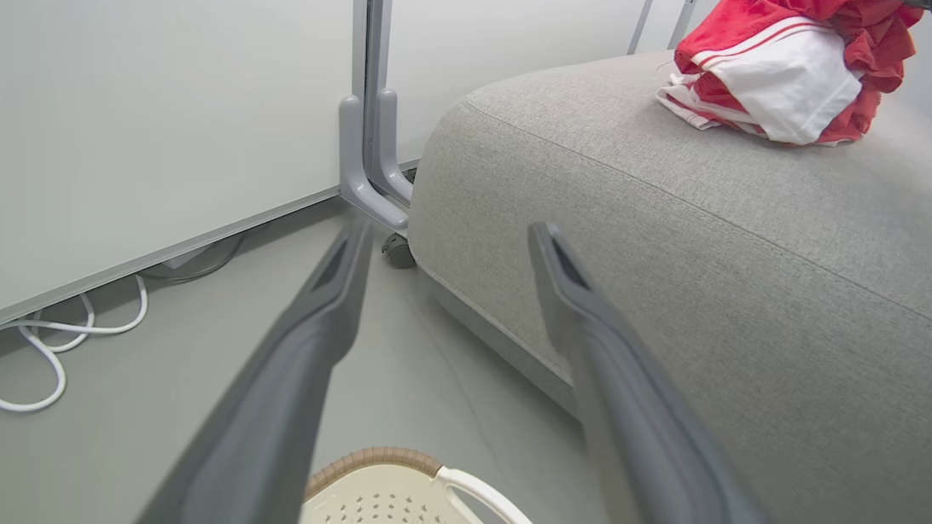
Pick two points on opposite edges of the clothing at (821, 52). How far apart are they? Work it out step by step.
True size ≈ 19.3 cm
Edge pixels: (693, 30), (902, 66)
Size in the image = √((902 - 693)² + (66 - 30)²) = 212 px
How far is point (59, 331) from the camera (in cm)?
50.2
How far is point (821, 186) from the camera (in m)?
0.322
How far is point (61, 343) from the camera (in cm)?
49.2
